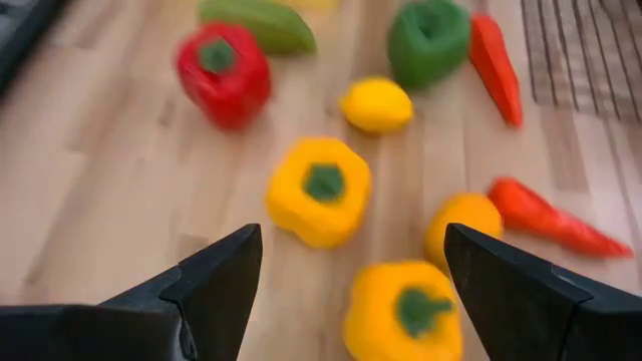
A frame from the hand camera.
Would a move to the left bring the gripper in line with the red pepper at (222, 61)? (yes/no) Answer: Yes.
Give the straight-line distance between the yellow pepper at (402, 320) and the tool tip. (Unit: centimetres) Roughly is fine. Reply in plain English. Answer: The yellow pepper at (402, 320) is located 12 cm from the end effector's fingertips.
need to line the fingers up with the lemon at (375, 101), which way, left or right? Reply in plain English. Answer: Measured against the claw, the lemon at (375, 101) lies right.
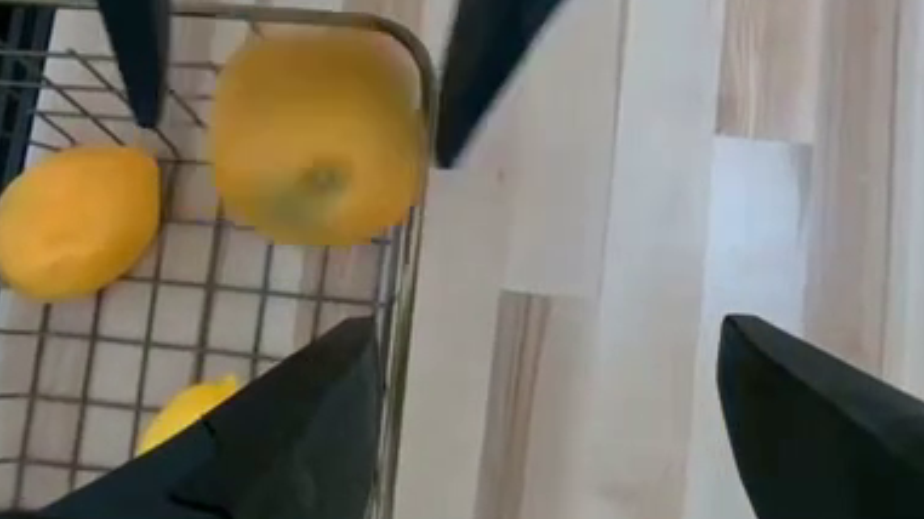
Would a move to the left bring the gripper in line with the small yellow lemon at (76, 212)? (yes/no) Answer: Yes.
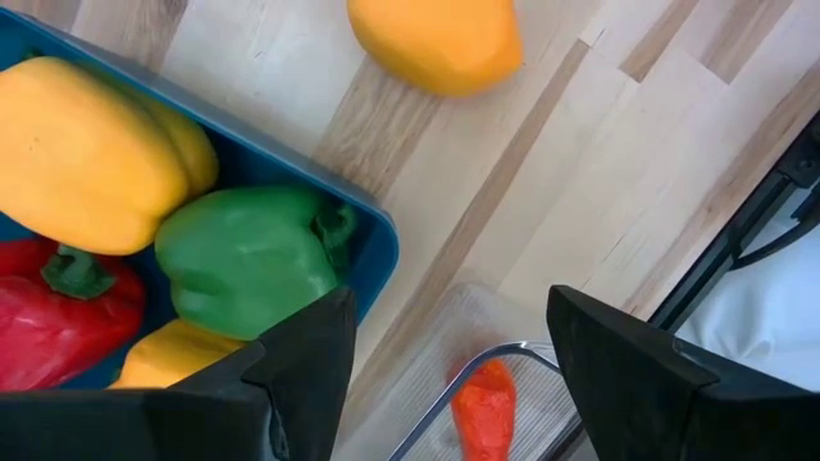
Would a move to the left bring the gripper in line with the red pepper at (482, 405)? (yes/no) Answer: No.
